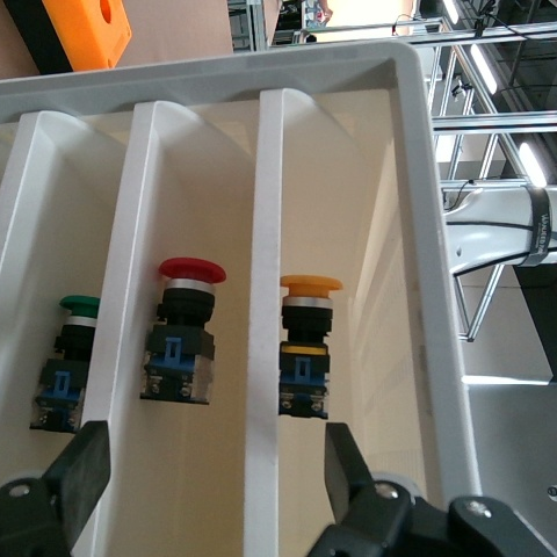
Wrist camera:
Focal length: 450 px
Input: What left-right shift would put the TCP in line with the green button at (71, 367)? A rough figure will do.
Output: Around 9 cm left.
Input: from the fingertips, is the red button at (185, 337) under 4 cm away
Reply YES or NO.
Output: NO
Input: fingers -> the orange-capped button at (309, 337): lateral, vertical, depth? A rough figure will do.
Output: 5 cm right, 2 cm up and 9 cm forward in the gripper frame.
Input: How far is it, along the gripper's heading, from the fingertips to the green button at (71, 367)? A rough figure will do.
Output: Roughly 9 cm.
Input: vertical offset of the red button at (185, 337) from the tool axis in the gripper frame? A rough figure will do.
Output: The up/down offset of the red button at (185, 337) from the tool axis, in the tool frame, is 3 cm up.
